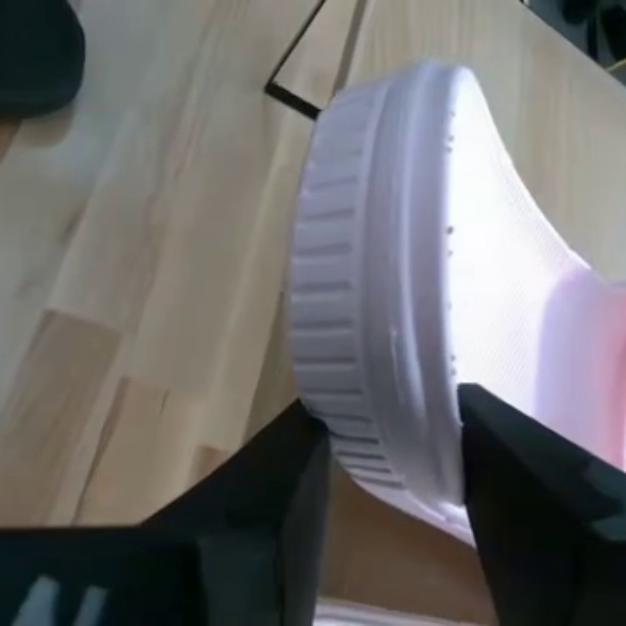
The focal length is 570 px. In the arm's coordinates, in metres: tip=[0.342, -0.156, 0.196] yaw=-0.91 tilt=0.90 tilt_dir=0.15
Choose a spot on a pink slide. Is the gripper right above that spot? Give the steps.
Pink slide: pixel (510, 348)
Where the gripper would land: (144, 489)
Offset right in the image ~ 0.048 m
Offset up in the image ~ 0.026 m
Image right, in the arm's axes = (cos(yaw), sin(yaw)) = (cos(-0.91), sin(-0.91)) = (0.614, -0.790)
Image up, in the arm's axes = (-sin(yaw), cos(yaw)) = (0.790, 0.614)
Move = offset right * image right + offset up * image up = 0.048 * (0.614, -0.790) + 0.026 * (0.790, 0.614) = (0.050, -0.022) m
Goal = tip + move = (0.342, -0.156) + (0.050, -0.022) = (0.392, -0.178) m
Length of the move = sqrt(0.050**2 + (-0.022)**2) = 0.055 m
Lined up (within 0.02 m)? 0.055 >= 0.02, so no
